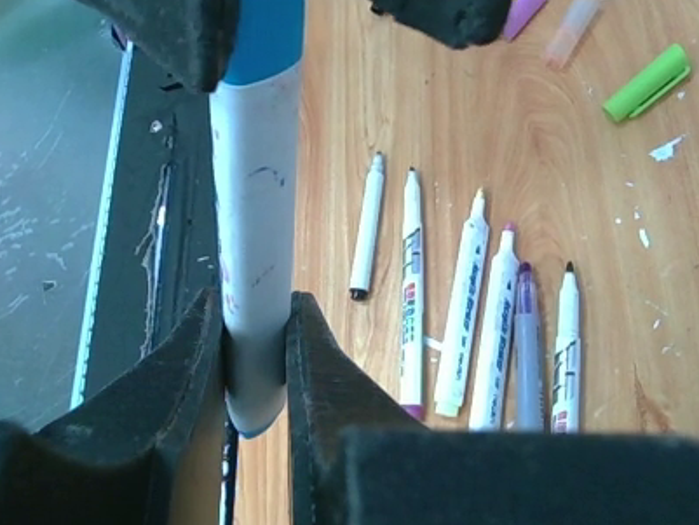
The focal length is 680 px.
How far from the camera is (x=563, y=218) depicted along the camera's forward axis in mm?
326

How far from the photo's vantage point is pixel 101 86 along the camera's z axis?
0.532 meters

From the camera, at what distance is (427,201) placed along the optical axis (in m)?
0.362

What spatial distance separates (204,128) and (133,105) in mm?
83

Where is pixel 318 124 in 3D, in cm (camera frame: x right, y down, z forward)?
(-2.0, -8.5, 41.4)

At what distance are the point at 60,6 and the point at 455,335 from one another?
511 millimetres

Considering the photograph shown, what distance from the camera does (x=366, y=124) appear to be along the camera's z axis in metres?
0.397

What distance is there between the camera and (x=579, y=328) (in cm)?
30.7

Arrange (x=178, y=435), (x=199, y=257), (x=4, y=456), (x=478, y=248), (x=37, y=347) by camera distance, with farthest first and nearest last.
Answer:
(x=37, y=347) → (x=199, y=257) → (x=478, y=248) → (x=178, y=435) → (x=4, y=456)

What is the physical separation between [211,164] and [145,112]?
9.0cm

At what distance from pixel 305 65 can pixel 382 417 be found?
383 mm

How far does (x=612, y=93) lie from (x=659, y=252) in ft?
0.273

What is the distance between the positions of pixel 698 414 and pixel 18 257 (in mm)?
461

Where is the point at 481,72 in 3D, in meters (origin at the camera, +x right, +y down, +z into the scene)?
(0.072, -0.104, 0.371)

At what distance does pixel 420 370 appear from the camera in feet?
1.078

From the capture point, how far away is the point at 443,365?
1.053ft

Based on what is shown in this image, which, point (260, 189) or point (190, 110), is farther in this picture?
point (190, 110)

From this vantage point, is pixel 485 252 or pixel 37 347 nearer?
pixel 485 252

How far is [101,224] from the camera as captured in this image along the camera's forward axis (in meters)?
0.476

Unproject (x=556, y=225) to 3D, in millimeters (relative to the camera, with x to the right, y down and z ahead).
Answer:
(97, -18, 327)

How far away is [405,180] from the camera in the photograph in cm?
37.3

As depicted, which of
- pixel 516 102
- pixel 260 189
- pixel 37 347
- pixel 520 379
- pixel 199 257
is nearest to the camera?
pixel 260 189

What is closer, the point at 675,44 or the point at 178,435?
the point at 178,435
